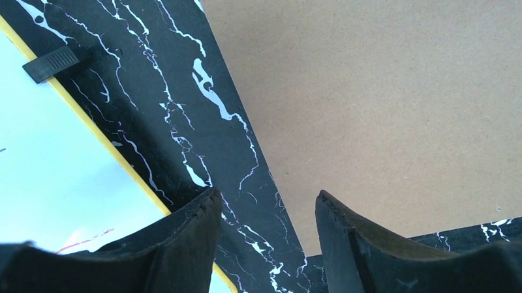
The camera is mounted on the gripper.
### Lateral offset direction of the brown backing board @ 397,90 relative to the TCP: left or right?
right

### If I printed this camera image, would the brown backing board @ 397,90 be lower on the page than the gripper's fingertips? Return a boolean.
false

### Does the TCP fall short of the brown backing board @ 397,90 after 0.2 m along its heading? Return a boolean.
false

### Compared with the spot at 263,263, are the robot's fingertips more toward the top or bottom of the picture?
top

